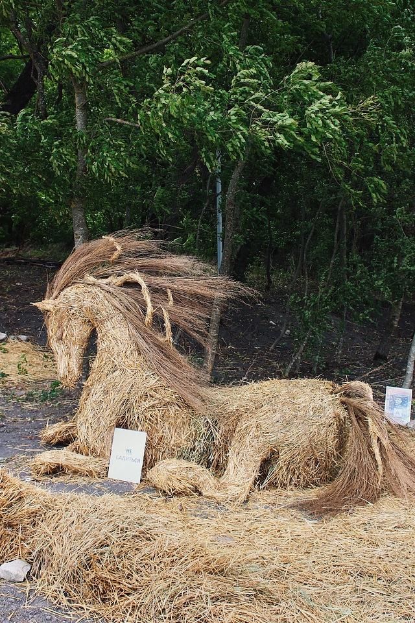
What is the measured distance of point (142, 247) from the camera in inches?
173

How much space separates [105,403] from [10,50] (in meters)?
7.96

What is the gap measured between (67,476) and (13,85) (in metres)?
8.53

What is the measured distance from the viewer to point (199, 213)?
812cm

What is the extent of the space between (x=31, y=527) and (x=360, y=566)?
5.58ft

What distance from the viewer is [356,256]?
22.0 feet

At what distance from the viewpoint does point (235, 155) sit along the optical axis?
4789 mm

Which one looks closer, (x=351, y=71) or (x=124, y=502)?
(x=124, y=502)

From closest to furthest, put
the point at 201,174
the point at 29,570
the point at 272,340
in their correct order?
the point at 29,570, the point at 201,174, the point at 272,340

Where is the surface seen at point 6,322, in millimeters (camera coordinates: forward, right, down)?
(8102, -2883, 163)

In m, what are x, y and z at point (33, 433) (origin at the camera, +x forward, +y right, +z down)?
(4.70, -1.45, 1.01)

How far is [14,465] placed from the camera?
3.90m

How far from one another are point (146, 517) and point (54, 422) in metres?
2.23

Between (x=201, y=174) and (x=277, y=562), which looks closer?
(x=277, y=562)

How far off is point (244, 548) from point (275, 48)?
16.4ft

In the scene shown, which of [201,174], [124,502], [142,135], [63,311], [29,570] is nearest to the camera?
[29,570]

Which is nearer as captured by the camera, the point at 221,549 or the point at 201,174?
the point at 221,549

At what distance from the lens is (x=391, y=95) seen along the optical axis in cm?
518

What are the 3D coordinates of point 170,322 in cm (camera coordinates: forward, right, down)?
(428, -28, 8)

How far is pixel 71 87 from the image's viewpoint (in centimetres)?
597

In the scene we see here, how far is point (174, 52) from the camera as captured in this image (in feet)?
17.0

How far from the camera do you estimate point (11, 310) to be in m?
8.53

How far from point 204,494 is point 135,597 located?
105cm
